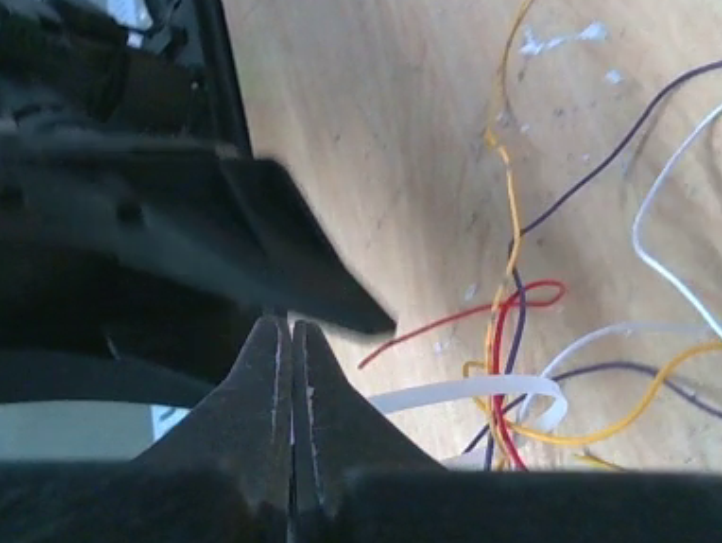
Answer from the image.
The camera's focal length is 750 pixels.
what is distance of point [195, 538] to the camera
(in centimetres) Depth: 3.9 cm.
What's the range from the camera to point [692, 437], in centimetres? Estimated at 26.1 cm.
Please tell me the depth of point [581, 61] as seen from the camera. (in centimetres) Point [581, 61] sits about 31.6 cm away.
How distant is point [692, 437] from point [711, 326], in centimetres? Just about 3.9 cm.
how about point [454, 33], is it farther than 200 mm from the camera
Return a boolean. true
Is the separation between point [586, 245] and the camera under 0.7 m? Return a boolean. true
